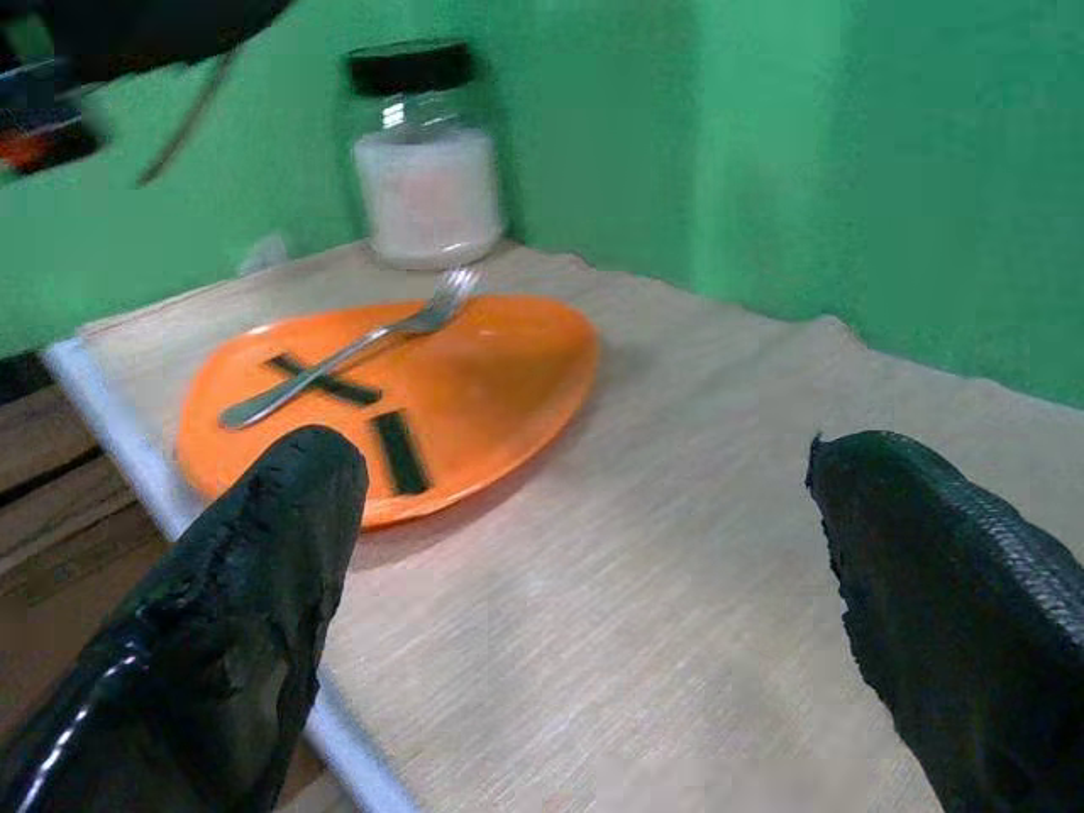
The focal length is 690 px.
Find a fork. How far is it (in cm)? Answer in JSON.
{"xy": [458, 283], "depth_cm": 44.9}
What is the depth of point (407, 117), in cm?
49.5
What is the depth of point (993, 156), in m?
0.308
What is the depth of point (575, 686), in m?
0.226
